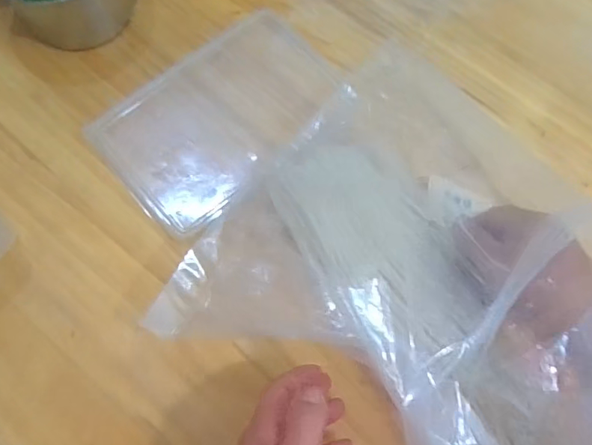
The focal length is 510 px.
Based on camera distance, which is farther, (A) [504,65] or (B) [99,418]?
(A) [504,65]

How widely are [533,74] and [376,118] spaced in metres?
0.156

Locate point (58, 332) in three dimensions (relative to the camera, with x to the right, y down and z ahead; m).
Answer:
(-0.193, 0.089, 0.392)

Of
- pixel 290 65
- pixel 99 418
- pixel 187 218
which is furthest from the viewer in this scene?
pixel 290 65

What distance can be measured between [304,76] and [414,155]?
0.410 ft

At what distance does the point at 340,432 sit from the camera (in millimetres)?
381

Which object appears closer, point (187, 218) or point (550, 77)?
point (187, 218)

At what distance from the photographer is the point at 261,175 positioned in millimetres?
409

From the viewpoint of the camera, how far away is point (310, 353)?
0.403 meters

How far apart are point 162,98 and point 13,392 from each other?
11.01 inches

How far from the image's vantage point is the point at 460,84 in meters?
0.481

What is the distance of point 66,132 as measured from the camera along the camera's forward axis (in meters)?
0.452

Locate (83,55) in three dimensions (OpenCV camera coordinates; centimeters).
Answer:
(-20.5, -15.9, 47.7)

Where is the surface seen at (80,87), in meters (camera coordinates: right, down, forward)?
(-0.204, -0.127, 0.469)

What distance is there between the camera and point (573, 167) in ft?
1.530

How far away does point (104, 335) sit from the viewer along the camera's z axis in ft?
1.301

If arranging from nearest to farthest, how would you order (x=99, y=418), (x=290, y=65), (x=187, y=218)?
1. (x=99, y=418)
2. (x=187, y=218)
3. (x=290, y=65)

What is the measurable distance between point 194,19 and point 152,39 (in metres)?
0.045

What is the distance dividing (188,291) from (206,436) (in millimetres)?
117

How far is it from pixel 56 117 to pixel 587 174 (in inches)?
18.85

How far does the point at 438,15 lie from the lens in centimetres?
49.7

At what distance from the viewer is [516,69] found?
0.491m

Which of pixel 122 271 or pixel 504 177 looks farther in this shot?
pixel 504 177
